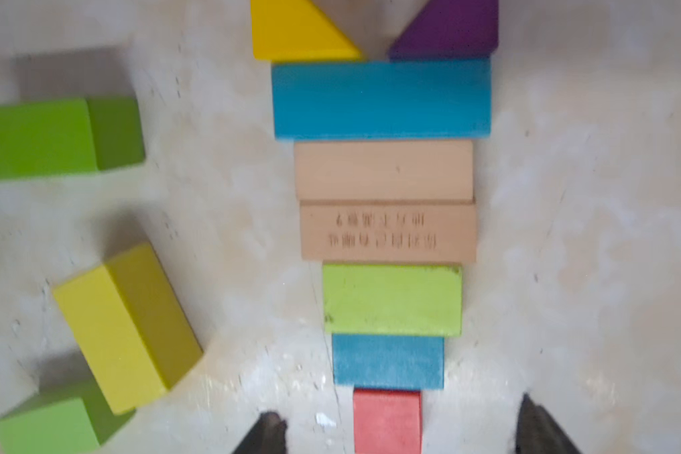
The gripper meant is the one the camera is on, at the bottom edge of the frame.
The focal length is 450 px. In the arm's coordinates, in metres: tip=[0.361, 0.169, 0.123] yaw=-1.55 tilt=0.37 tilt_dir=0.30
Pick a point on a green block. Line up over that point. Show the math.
Green block: pixel (379, 300)
Going straight down, the gripper lands at: (429, 282)
Offset right in the image: about -0.021 m
Offset up in the image: about -0.009 m
Image right, in the arm's axes = (cos(yaw), sin(yaw)) = (cos(-1.55), sin(-1.55)) = (0.021, -1.000)
Image up, in the arm's axes = (-sin(yaw), cos(yaw)) = (1.000, 0.021)
Move = offset right * image right + offset up * image up = -0.021 * (0.021, -1.000) + (-0.009) * (1.000, 0.021) = (-0.009, 0.021) m
Target = tip + move = (0.361, 0.169) + (-0.009, 0.021) = (0.352, 0.190) m
Length of the move = sqrt((-0.009)^2 + 0.021^2) = 0.023 m
Lined up before the move (within 0.02 m)? 0.023 >= 0.02, so no
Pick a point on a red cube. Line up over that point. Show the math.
Red cube: pixel (387, 412)
Going straight down, the gripper lands at: (429, 282)
Offset right in the image: about -0.018 m
Offset up in the image: about -0.057 m
Image right, in the arm's axes = (cos(yaw), sin(yaw)) = (cos(-1.55), sin(-1.55)) = (0.021, -1.000)
Image up, in the arm's axes = (-sin(yaw), cos(yaw)) = (1.000, 0.021)
Move = offset right * image right + offset up * image up = -0.018 * (0.021, -1.000) + (-0.057) * (1.000, 0.021) = (-0.057, 0.017) m
Target = tip + move = (0.361, 0.169) + (-0.057, 0.017) = (0.304, 0.186) m
Length of the move = sqrt((-0.057)^2 + 0.017^2) = 0.059 m
Lined up before the move (within 0.02 m)? 0.059 >= 0.02, so no
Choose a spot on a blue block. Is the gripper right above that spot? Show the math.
Blue block: pixel (356, 98)
Going straight down, the gripper lands at: (429, 282)
Offset right in the image: about -0.030 m
Offset up in the image: about 0.071 m
Image right, in the arm's axes = (cos(yaw), sin(yaw)) = (cos(-1.55), sin(-1.55)) = (0.021, -1.000)
Image up, in the arm's axes = (-sin(yaw), cos(yaw)) = (1.000, 0.021)
Move = offset right * image right + offset up * image up = -0.030 * (0.021, -1.000) + 0.071 * (1.000, 0.021) = (0.070, 0.031) m
Target = tip + move = (0.361, 0.169) + (0.070, 0.031) = (0.431, 0.200) m
Length of the move = sqrt(0.070^2 + 0.031^2) = 0.077 m
Lined up (within 0.02 m)? 0.077 >= 0.02, so no
